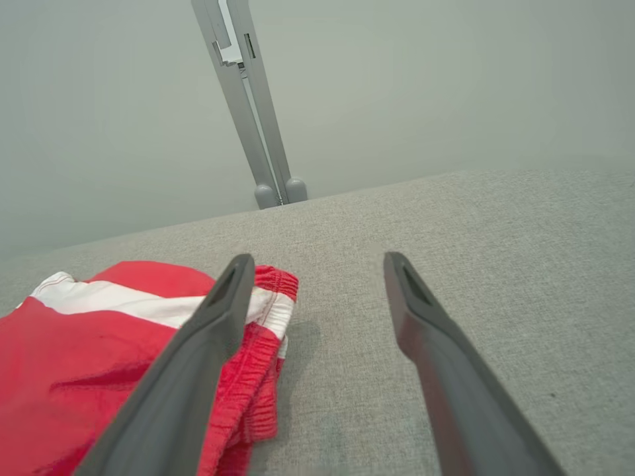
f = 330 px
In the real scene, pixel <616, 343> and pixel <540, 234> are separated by 10.6 cm, point to point.
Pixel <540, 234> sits 28.2 cm from the camera.
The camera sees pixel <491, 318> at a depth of 22.7 cm.
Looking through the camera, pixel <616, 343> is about 20.3 cm away.
